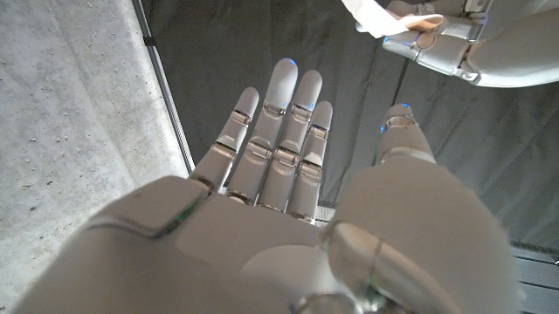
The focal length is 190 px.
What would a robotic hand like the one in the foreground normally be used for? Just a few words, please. Grasping and handling objects
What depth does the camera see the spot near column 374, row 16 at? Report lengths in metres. 0.149 metres
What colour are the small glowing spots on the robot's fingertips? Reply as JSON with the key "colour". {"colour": "blue"}
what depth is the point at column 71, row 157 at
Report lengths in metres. 0.479 metres
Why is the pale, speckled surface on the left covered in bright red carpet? It isn't covered in red carpet; it's a bare grey surface that looks like concrete.
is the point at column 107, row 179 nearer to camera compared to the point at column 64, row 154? Nope
